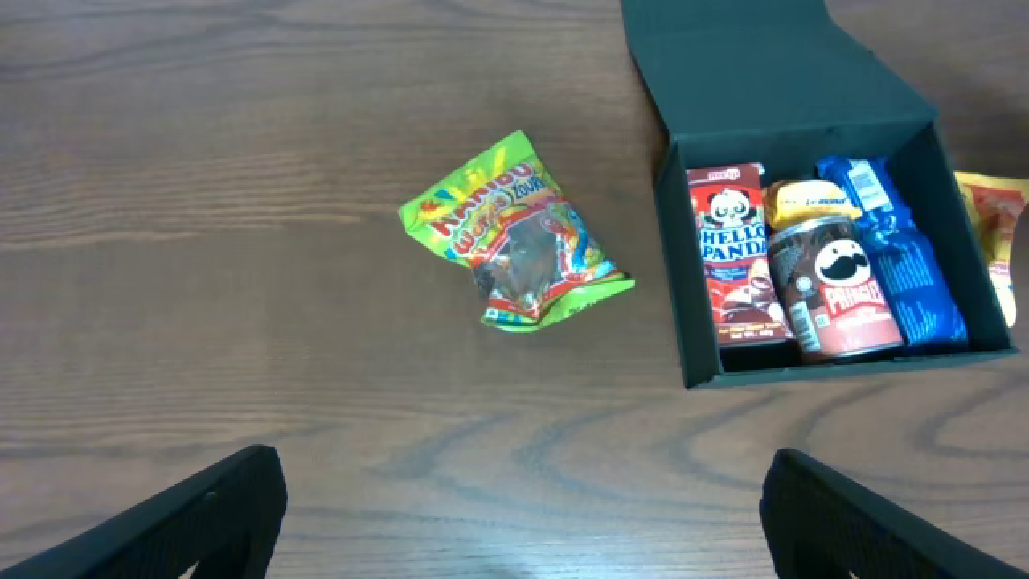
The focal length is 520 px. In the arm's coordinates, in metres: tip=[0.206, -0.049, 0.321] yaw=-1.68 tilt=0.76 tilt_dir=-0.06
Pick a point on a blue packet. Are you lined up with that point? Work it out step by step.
Blue packet: pixel (894, 243)
Spot straight below the gripper: (533, 458)
Gap right in the picture ≈ 0.274 m
Gap up in the picture ≈ 0.157 m
Picture right, in the arm's axes = (cos(yaw), sin(yaw)) = (cos(-1.68), sin(-1.68)) = (-0.109, -0.994)
Picture up, in the arm's axes = (-sin(yaw), cos(yaw)) = (0.994, -0.109)
Move = gap right × picture right + gap up × picture up = 0.274 × (-0.109, -0.994) + 0.157 × (0.994, -0.109) = (0.126, -0.289) m
Target = tip + move = (0.206, -0.049) + (0.126, -0.289) = (0.332, -0.338) m
Distance to move = √(0.126² + (-0.289)²) = 0.315 m
Lined up (within 0.02 m)? 0.315 ≥ 0.02, so no
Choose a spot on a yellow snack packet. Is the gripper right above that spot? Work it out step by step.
Yellow snack packet: pixel (798, 200)
Spot straight below the gripper: (533, 458)
Gap right in the picture ≈ 0.203 m
Gap up in the picture ≈ 0.190 m
Picture right, in the arm's axes = (cos(yaw), sin(yaw)) = (cos(-1.68), sin(-1.68)) = (-0.109, -0.994)
Picture up, in the arm's axes = (-sin(yaw), cos(yaw)) = (0.994, -0.109)
Move = gap right × picture right + gap up × picture up = 0.203 × (-0.109, -0.994) + 0.190 × (0.994, -0.109) = (0.167, -0.222) m
Target = tip + move = (0.206, -0.049) + (0.167, -0.222) = (0.373, -0.271) m
Distance to move = √(0.167² + (-0.222)²) = 0.278 m
Lined up (within 0.02 m)? 0.278 ≥ 0.02, so no
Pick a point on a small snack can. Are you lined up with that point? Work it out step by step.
Small snack can: pixel (827, 287)
Spot straight below the gripper: (533, 458)
Gap right in the picture ≈ 0.209 m
Gap up in the picture ≈ 0.118 m
Picture right, in the arm's axes = (cos(yaw), sin(yaw)) = (cos(-1.68), sin(-1.68)) = (-0.109, -0.994)
Picture up, in the arm's axes = (-sin(yaw), cos(yaw)) = (0.994, -0.109)
Move = gap right × picture right + gap up × picture up = 0.209 × (-0.109, -0.994) + 0.118 × (0.994, -0.109) = (0.095, -0.221) m
Target = tip + move = (0.206, -0.049) + (0.095, -0.221) = (0.301, -0.270) m
Distance to move = √(0.095² + (-0.221)²) = 0.241 m
Lined up (within 0.02 m)? 0.241 ≥ 0.02, so no
